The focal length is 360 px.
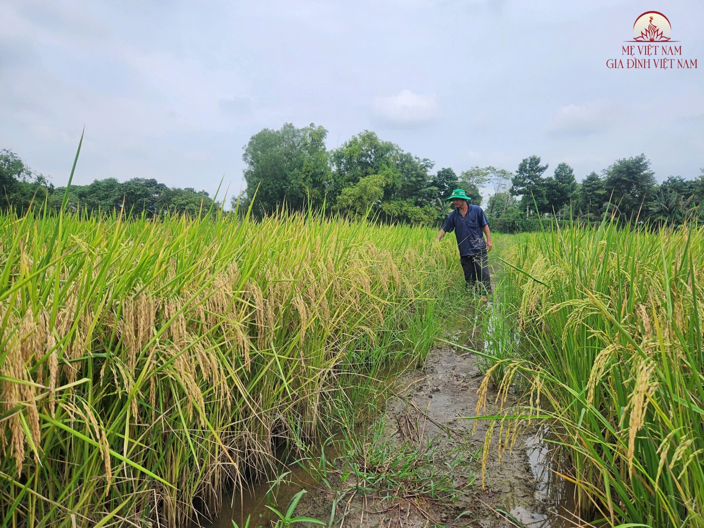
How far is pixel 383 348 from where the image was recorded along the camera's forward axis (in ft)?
10.4

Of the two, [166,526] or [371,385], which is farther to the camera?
[371,385]

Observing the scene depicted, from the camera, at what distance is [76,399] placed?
1.19 meters

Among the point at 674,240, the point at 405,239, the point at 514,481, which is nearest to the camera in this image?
the point at 514,481

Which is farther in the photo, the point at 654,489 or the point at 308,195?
the point at 308,195

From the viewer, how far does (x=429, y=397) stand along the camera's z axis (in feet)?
9.51

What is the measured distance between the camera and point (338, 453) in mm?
2201

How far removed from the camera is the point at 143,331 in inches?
49.2

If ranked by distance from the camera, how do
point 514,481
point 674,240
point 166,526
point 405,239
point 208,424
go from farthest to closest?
point 405,239, point 674,240, point 514,481, point 166,526, point 208,424

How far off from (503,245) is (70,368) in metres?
16.1

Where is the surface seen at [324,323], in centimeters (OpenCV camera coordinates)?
(-18, 38, 230)

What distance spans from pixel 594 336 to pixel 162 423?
200cm

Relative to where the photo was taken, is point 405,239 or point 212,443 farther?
point 405,239

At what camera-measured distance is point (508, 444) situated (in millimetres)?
2297

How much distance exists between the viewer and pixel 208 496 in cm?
183

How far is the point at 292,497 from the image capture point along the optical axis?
1.84 metres

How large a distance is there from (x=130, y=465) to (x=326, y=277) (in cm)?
136

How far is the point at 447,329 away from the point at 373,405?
2.04 metres

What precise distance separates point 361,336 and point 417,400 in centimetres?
66

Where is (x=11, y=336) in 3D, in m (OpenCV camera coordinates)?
(-0.85, 0.18, 0.90)

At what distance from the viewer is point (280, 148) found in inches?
1676

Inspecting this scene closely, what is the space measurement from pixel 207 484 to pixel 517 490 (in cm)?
158

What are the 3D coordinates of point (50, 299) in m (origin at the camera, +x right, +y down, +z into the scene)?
(-1.01, 0.12, 1.20)
